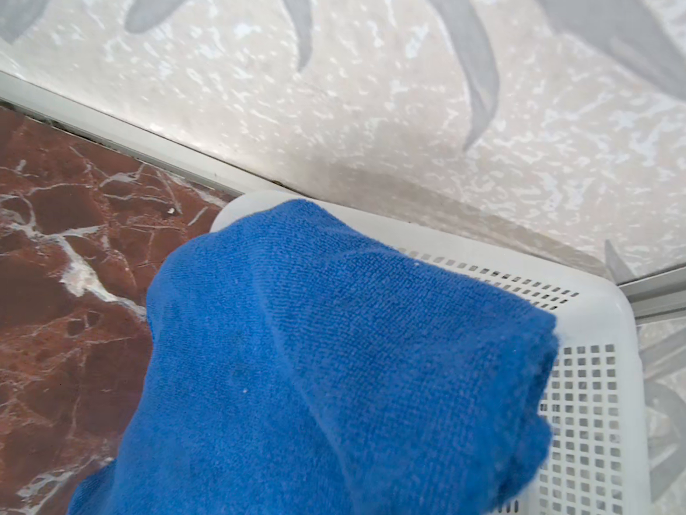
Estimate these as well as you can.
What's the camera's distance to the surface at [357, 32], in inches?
9.5

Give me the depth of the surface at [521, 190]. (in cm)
31.1

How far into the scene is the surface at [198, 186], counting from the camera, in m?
0.371

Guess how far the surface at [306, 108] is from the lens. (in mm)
311

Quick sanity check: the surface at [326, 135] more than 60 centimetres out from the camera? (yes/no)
no

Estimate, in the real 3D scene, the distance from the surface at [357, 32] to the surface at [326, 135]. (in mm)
99

